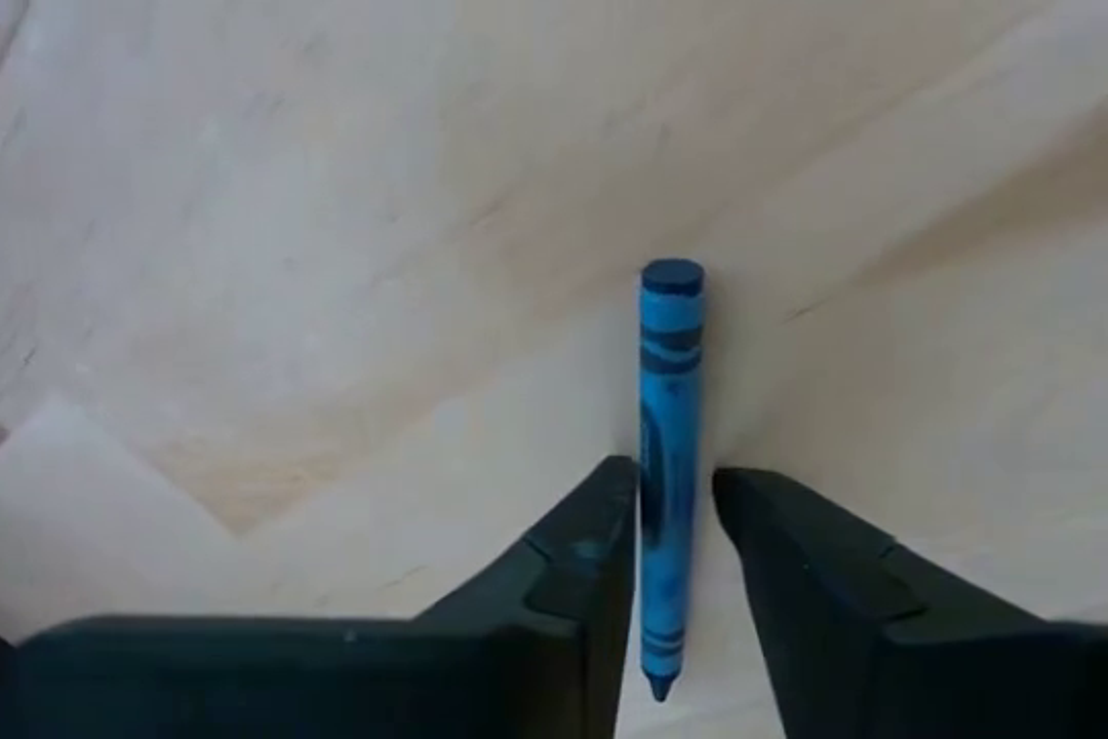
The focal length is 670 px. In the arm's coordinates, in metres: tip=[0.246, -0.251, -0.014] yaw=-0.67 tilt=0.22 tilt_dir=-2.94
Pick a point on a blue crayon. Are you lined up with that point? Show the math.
Blue crayon: pixel (669, 411)
Spot straight below the gripper: (697, 491)
Gap right in the picture ≈ -0.005 m
Gap up in the picture ≈ 0.022 m
Picture right, in the arm's axes = (cos(yaw), sin(yaw)) = (cos(-0.67), sin(-0.67)) = (0.784, -0.621)
Picture up, in the arm's axes = (-sin(yaw), cos(yaw)) = (0.621, 0.784)
Move = gap right × picture right + gap up × picture up = -0.005 × (0.784, -0.621) + 0.022 × (0.621, 0.784) = (0.010, 0.020) m
Goal = tip + move = (0.246, -0.251) + (0.010, 0.020) = (0.256, -0.231) m
Distance to move = √(0.010² + 0.020²) = 0.022 m
Lined up (within 0.02 m)? 0.022 ≥ 0.02, so no
